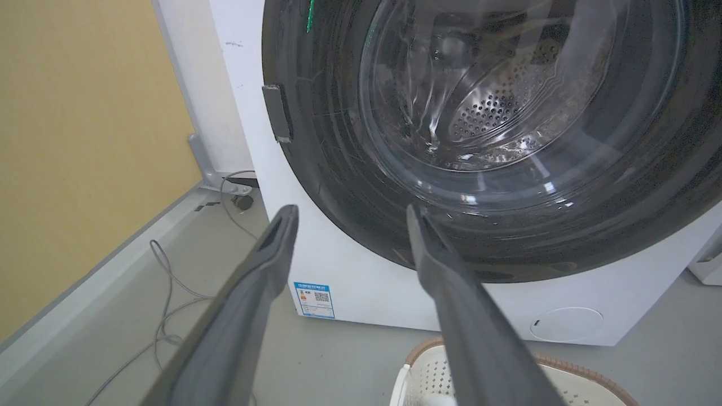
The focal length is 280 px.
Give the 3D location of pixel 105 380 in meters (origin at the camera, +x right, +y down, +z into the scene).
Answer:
(-0.503, 0.372, 0.521)

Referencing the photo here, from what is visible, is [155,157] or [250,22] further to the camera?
[155,157]

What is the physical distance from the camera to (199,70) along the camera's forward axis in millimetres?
860

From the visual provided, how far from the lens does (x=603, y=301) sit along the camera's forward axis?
1.355 ft

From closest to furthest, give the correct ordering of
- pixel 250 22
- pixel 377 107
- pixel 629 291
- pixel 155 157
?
pixel 250 22, pixel 377 107, pixel 629 291, pixel 155 157

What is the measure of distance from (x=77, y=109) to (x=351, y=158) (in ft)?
2.34

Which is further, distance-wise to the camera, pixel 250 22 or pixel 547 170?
pixel 547 170

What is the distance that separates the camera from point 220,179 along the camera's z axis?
1023 mm

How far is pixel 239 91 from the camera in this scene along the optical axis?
323mm

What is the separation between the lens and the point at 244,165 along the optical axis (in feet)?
3.41

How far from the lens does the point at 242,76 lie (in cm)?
31.3

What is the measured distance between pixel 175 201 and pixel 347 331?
28.17 inches

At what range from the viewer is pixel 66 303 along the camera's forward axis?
2.060 feet

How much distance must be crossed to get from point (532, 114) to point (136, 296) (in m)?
0.94

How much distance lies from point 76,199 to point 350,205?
710 mm

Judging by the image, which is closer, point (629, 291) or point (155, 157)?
point (629, 291)

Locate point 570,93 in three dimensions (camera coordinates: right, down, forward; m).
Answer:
(0.249, -0.120, 0.309)

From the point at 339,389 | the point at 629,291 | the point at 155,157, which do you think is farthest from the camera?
the point at 155,157

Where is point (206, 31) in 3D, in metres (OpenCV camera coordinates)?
(-0.442, -0.487, 0.793)

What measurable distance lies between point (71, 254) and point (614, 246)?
1.03 meters

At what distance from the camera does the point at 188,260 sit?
79.3cm

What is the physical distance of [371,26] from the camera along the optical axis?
27.7 centimetres

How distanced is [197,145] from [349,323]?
0.79 metres
